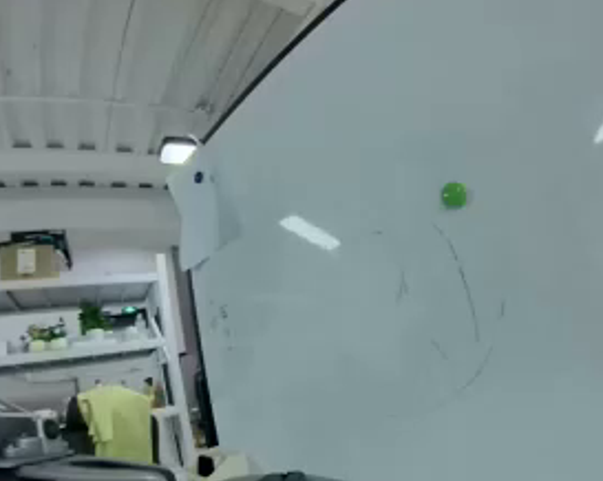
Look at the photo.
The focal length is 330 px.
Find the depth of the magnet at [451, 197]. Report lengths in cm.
39.4cm

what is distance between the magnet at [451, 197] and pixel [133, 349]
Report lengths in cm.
205.5cm

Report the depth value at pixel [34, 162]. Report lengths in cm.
204.8cm

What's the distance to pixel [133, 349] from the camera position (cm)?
186.8cm

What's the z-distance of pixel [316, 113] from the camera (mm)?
571mm

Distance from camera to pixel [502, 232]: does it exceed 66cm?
No

